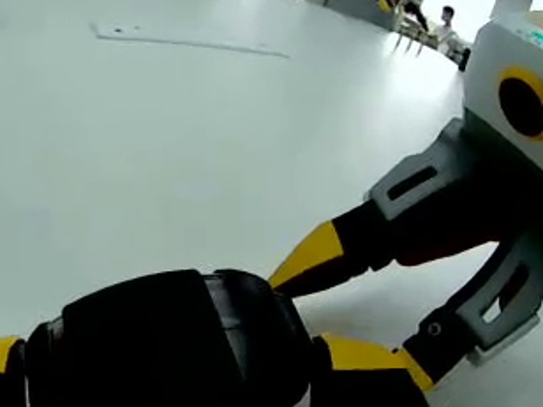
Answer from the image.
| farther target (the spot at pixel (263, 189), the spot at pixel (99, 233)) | spot at pixel (263, 189) |
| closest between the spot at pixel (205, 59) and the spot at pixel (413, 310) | spot at pixel (413, 310) |
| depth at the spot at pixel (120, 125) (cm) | 27 |
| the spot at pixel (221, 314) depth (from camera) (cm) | 9 |
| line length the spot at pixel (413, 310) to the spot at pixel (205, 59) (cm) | 37 |
